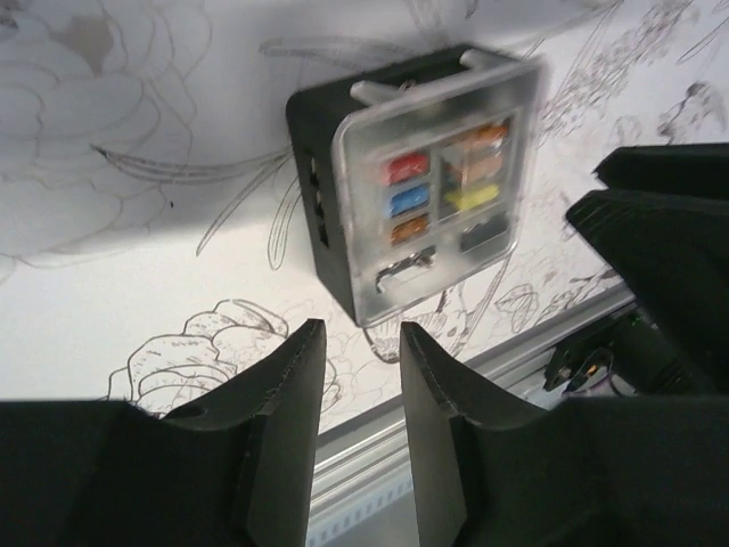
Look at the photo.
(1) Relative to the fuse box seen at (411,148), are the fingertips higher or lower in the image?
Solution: lower
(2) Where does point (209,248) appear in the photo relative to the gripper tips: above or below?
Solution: above
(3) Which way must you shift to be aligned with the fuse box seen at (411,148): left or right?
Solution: right
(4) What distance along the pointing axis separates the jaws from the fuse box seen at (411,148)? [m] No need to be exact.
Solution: about 0.04 m
